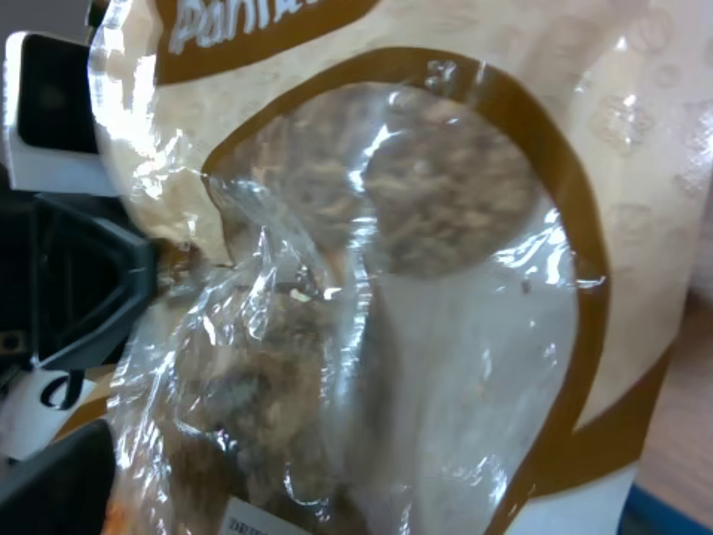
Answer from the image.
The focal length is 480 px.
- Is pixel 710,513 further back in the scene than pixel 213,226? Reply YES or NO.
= YES
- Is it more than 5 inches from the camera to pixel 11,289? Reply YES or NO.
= YES
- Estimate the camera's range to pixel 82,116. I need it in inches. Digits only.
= 7.3
